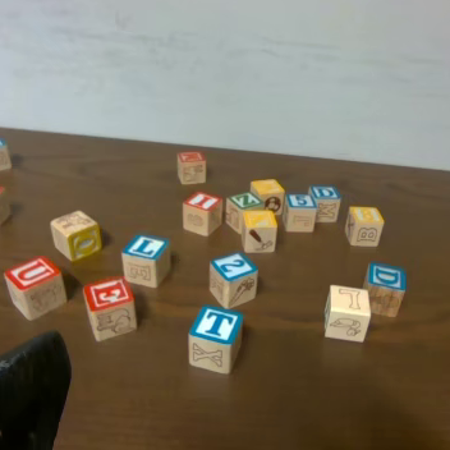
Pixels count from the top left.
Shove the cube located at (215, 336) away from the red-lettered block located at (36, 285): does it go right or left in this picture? right
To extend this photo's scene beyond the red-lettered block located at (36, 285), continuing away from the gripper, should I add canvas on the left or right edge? left
